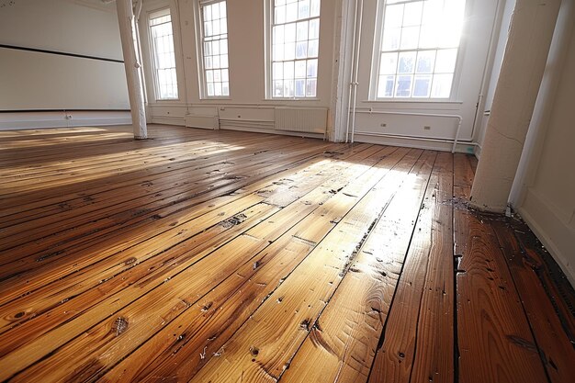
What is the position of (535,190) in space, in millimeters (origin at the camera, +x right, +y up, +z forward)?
(1482, 5, 1577)

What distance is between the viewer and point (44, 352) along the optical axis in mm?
739

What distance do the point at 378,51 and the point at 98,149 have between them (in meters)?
4.78

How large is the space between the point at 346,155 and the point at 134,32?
417 cm

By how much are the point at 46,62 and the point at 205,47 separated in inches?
161

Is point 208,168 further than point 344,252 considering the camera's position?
Yes

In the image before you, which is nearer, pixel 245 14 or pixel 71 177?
pixel 71 177

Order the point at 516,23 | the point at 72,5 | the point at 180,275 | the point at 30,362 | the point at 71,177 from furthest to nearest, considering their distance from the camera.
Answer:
the point at 72,5 > the point at 71,177 > the point at 516,23 > the point at 180,275 > the point at 30,362

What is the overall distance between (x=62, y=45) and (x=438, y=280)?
978 cm

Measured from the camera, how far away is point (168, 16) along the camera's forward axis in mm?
7441

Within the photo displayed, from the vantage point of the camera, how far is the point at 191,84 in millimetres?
7289

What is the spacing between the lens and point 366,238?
1.42 m

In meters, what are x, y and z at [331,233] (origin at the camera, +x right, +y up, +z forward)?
(0.24, -0.23, 1.46)

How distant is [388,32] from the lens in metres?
4.43

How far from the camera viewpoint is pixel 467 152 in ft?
13.5

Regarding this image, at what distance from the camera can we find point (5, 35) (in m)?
6.20

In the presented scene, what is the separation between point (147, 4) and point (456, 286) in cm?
980

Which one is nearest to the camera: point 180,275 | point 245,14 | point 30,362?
point 30,362

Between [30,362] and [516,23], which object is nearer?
[30,362]

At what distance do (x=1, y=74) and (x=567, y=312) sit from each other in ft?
32.4

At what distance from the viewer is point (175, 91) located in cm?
797

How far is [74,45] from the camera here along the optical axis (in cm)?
719

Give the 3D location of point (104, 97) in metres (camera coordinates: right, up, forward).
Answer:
(-5.49, 2.80, 7.91)
